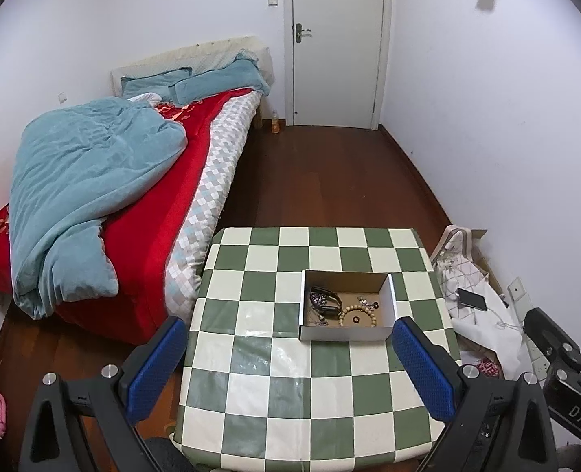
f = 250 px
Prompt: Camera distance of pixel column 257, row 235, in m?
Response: 0.637 m.

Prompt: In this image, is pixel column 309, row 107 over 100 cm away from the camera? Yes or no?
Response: Yes.

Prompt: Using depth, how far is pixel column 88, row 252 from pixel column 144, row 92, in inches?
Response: 77.3 in.

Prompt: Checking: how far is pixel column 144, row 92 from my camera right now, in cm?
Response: 165.6 cm.

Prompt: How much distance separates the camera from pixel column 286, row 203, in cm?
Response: 142.9 cm.

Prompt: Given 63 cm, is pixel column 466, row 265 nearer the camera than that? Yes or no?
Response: No.

